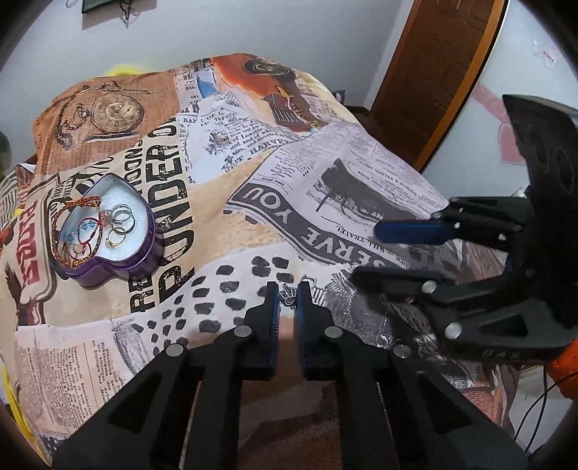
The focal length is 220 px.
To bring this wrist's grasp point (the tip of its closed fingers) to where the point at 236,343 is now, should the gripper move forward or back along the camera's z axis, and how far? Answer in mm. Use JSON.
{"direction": "back", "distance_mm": 59}

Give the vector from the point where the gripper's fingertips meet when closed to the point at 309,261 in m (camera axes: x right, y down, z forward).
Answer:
(0.014, -0.015, 0.017)

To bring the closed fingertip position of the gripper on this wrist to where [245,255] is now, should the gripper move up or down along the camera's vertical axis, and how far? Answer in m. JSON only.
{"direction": "up", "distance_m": 0.021}

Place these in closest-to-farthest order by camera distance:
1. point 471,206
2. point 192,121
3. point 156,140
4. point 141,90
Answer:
point 471,206 < point 156,140 < point 192,121 < point 141,90

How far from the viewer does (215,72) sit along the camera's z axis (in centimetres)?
49.9

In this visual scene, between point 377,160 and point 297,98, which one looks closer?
point 377,160

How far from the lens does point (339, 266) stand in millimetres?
147

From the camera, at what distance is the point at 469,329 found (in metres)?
0.06

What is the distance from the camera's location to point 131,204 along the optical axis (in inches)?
6.06

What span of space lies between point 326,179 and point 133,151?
0.754ft

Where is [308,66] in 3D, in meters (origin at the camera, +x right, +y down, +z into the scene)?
(0.140, -1.222, 1.293)

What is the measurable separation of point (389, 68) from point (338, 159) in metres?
2.05

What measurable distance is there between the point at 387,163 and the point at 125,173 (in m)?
0.34

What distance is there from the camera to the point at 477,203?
12.0cm

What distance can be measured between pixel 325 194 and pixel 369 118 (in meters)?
2.20

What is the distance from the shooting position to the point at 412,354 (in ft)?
0.20

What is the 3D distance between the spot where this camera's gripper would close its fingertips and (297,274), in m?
0.01

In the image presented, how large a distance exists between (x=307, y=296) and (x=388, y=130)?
84.78 inches

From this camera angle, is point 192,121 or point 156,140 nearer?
point 156,140

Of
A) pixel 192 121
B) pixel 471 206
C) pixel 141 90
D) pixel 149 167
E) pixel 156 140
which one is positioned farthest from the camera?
pixel 141 90

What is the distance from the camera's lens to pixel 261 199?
16.5cm

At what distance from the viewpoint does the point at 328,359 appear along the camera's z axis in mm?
69

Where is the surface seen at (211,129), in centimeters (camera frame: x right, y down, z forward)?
(-10.6, -13.9, 26.3)

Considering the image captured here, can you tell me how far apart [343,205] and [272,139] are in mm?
107

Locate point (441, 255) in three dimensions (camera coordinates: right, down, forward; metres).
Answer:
(0.139, 0.020, 0.167)

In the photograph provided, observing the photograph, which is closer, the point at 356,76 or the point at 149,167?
the point at 149,167

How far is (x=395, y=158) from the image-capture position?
31.2 centimetres
